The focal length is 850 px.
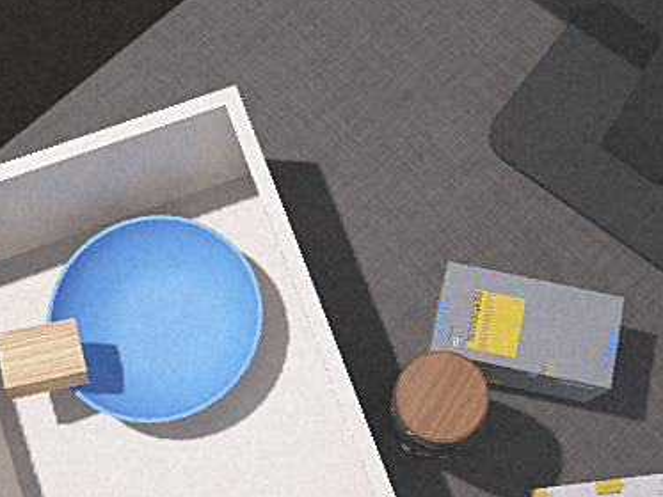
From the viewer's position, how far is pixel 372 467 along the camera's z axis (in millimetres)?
510

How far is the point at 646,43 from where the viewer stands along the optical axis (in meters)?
0.711

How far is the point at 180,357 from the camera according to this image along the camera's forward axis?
65.3cm

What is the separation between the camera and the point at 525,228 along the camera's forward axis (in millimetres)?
678

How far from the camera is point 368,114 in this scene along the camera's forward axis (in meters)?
0.714

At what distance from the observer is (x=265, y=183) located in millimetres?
570

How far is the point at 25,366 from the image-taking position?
1.936 ft

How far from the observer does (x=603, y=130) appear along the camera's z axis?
0.689m
